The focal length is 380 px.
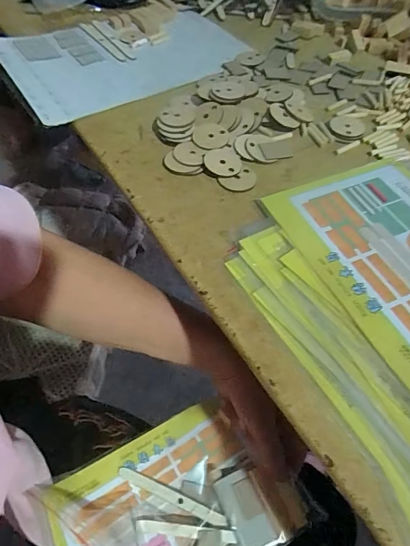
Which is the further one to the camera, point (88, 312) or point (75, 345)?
point (75, 345)

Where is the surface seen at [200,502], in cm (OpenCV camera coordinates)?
(-0.4, 21.4, 34.9)

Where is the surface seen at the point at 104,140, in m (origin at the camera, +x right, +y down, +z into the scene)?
(-0.096, -0.126, 0.361)

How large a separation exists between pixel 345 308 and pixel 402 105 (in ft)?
0.901

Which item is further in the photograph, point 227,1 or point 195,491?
point 227,1

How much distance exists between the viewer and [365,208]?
0.991ft

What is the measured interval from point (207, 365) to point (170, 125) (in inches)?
9.25

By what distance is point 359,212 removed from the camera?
0.983 feet

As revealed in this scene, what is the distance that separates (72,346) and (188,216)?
843mm

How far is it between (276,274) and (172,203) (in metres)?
0.110

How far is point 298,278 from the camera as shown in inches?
10.44

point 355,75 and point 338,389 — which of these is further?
point 355,75

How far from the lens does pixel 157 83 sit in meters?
0.425

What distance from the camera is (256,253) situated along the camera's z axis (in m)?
0.279

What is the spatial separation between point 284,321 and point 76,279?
7.02 inches

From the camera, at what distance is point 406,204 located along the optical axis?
1.003ft

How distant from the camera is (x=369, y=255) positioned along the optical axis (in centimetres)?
27.5

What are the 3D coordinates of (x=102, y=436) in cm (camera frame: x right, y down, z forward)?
(-10.3, 16.4, 37.6)

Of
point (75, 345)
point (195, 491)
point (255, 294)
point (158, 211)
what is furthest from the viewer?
point (75, 345)

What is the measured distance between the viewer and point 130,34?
1.633ft

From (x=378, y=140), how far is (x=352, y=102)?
0.071 m

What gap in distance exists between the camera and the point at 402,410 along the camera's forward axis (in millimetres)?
213

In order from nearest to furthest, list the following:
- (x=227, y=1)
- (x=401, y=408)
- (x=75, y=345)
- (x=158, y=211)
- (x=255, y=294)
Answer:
1. (x=401, y=408)
2. (x=255, y=294)
3. (x=158, y=211)
4. (x=227, y=1)
5. (x=75, y=345)
